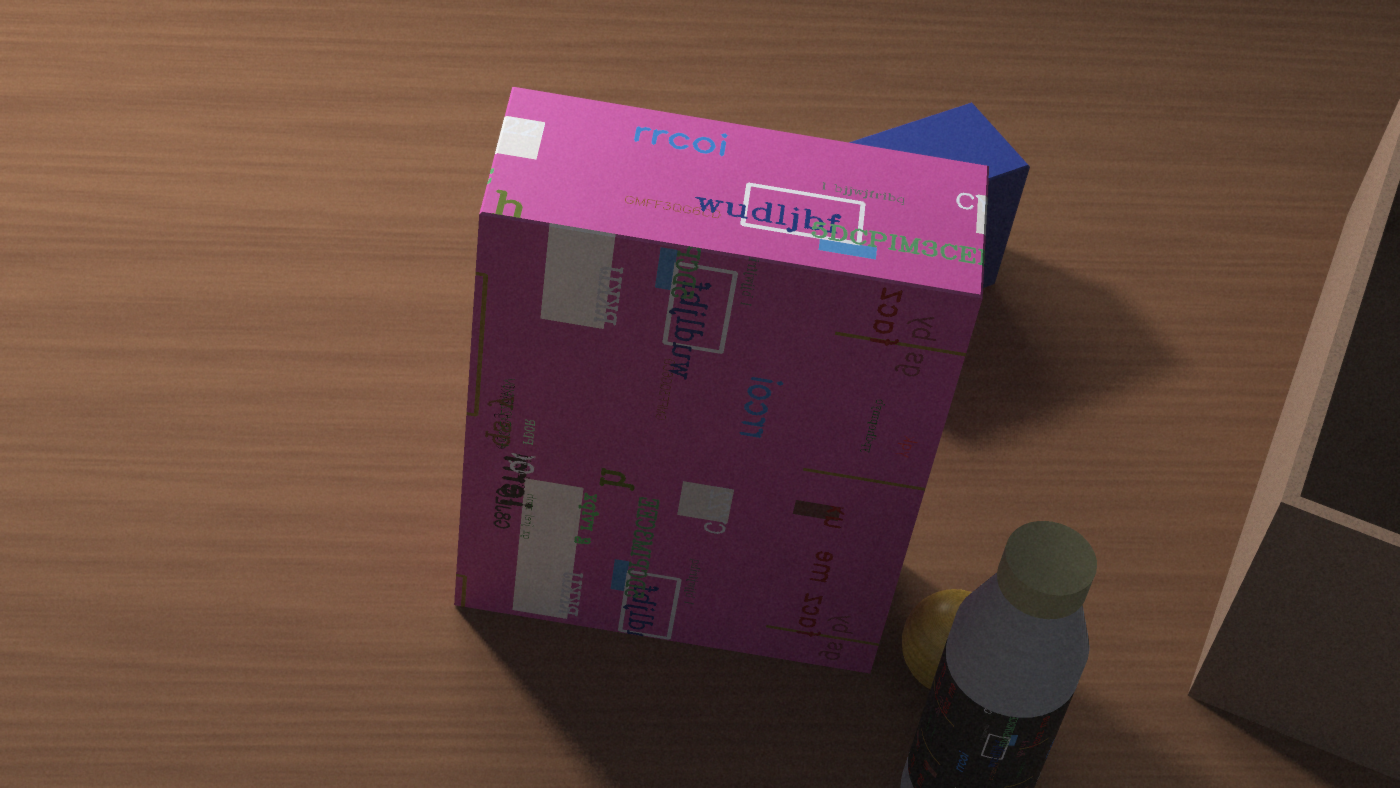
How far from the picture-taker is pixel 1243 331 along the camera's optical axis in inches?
40.90

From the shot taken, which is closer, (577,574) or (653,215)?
(653,215)

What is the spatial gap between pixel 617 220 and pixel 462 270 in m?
0.28

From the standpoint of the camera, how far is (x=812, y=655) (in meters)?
0.89

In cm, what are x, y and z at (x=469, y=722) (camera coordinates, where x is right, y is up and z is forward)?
(-8.4, -12.0, 85.9)

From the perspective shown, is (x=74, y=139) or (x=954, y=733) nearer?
(x=954, y=733)

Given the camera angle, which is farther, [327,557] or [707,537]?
[327,557]

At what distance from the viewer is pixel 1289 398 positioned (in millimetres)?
993

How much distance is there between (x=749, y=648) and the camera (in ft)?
2.92

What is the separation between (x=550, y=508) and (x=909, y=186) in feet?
0.59

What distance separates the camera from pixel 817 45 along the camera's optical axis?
113.4 cm

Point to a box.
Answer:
(708, 375)

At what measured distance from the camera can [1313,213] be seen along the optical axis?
109.5 centimetres

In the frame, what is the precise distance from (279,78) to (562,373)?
1.148ft

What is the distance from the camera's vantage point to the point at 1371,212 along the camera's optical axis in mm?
934

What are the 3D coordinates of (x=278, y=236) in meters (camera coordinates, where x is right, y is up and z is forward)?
(-0.181, 0.068, 1.009)

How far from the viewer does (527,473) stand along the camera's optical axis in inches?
32.61

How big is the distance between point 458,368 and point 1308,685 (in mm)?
360
